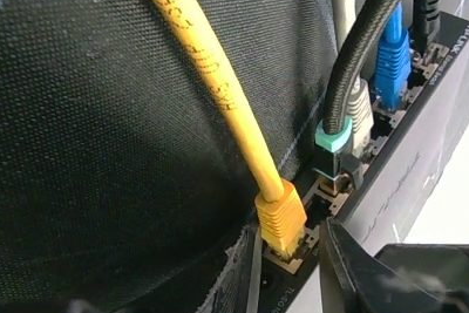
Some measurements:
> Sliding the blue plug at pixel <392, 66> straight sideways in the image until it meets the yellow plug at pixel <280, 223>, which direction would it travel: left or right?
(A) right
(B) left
B
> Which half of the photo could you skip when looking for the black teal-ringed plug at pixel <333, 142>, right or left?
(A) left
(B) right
A
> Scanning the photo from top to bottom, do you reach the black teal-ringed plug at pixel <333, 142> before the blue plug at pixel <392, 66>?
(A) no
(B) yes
A
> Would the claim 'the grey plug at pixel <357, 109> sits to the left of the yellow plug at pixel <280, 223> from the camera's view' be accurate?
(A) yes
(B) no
B
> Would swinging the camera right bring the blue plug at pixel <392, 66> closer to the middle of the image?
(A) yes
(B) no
A
